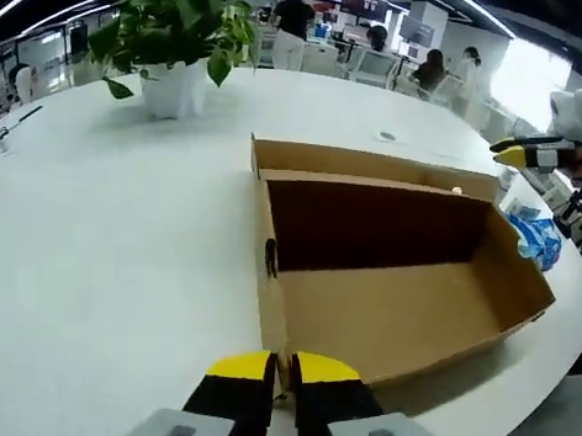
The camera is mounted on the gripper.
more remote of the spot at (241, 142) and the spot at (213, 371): The spot at (241, 142).
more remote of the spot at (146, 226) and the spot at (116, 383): The spot at (146, 226).
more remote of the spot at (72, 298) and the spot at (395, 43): The spot at (395, 43).
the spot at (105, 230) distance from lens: 25 cm.
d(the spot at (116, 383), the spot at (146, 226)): 18 cm.
